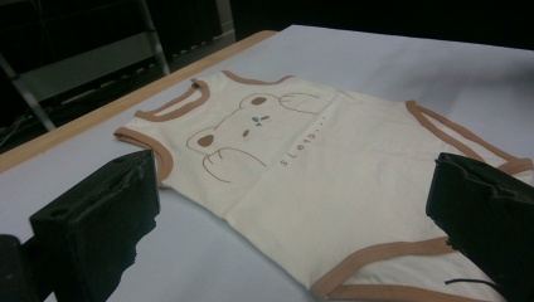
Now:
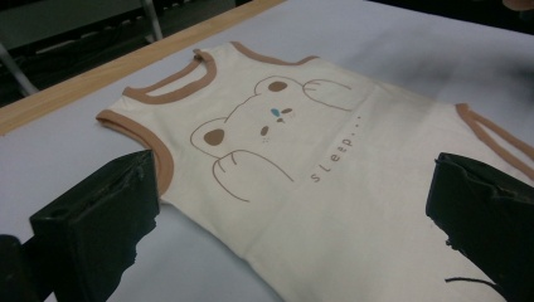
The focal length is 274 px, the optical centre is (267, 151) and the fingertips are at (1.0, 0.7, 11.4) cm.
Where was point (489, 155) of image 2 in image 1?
[429, 136]
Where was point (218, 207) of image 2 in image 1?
[206, 187]
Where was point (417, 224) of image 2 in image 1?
[362, 190]
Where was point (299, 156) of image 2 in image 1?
[271, 148]
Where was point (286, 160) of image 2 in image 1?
[261, 152]
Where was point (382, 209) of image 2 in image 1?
[335, 180]
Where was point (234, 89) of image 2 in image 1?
[223, 106]
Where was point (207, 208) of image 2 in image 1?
[197, 188]
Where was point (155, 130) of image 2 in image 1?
[159, 139]
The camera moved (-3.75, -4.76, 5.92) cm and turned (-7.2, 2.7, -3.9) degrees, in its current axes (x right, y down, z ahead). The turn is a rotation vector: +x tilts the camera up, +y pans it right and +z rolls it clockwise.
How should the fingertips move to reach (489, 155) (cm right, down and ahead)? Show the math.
Match in image 1: (429, 136)
Lens distortion: small
With the camera's turn undone = (429, 136) rotated by (7.2, -2.7, 3.9) degrees = (416, 112)
Shift in x = 416 - 489 = -73 px
Pixels from centre = 416 - 267 = 149 px
Depth = (focal length · move right - pixels from centre · move ahead) / shift = (274 · (-3.75) - 149 · 5.92) / (-73) = (-1027.5 - 882.08) / (-73) = -1909.58 / (-73) = 26.2 cm
Right of the camera ≈ 21.5 cm
Down from the camera ≈ 0.4 cm
Offset = (right, down, depth) - fingertips = (21.5, 0.4, 26.2) - (1.0, 0.7, 11.4) = (20.5, -0.3, 14.8) cm
Between the fingers? no
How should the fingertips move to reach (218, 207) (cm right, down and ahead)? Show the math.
Match in image 1: (206, 187)
Lens distortion: small
With the camera's turn undone = (206, 187) rotated by (7.2, -2.7, 3.9) degrees = (192, 148)
Shift in y = 148 - 207 = -59 px
Pixels from centre = 148 - 151 = -3 px
Depth = (focal length · move down - pixels from centre · move ahead) / shift = (274 · (-4.76) - (-3) · 5.92) / (-59) = (-1304.24 - (-17.76)) / (-59) = -1286.48 / (-59) = 21.8 cm
Right of the camera = (x - centre x) · depth / focal length = (218 - 267) · 21.8 / 274 = -3.9 cm
Down from the camera = (y - centre y) · depth / focal length = (207 - 151) · 21.8 / 274 = 4.5 cm
Offset = (right, down, depth) - fingertips = (-3.9, 4.5, 21.8) - (1.0, 0.7, 11.4) = (-4.9, 3.8, 10.4) cm
Between the fingers? no
